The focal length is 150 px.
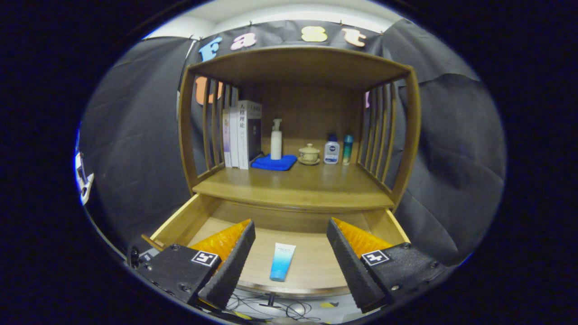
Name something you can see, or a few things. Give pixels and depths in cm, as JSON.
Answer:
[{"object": "counter", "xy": [293, 189], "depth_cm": 37.5}]

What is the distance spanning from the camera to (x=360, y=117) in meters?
0.551

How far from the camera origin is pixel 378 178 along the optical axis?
40.2 centimetres

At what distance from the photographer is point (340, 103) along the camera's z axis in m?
0.542

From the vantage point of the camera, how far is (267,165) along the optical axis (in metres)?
0.518

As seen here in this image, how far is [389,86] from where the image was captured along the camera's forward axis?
288 millimetres

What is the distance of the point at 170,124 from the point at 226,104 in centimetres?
84.2

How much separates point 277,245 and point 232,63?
1.746ft

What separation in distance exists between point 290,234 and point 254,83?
609 millimetres

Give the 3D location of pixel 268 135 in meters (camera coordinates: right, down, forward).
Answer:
(-0.105, -0.163, 0.619)

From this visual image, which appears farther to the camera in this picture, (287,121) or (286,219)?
(287,121)

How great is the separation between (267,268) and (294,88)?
69.6 cm

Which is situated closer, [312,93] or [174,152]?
[312,93]

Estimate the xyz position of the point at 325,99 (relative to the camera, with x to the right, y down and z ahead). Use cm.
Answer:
(13.8, -33.1, 54.3)

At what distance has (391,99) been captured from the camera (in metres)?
0.297

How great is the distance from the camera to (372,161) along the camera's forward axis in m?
0.454

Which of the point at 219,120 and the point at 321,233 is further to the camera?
the point at 219,120

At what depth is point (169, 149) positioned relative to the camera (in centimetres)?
89.4
